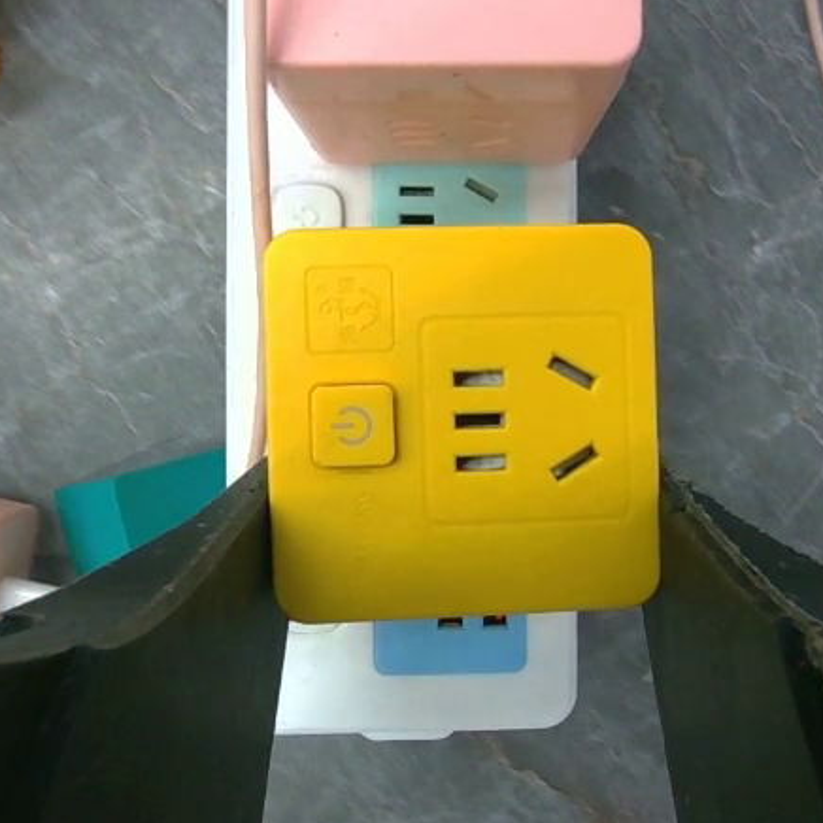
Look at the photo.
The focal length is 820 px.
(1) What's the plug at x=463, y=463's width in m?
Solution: approximately 0.057 m
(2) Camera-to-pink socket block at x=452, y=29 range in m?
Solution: approximately 0.120 m
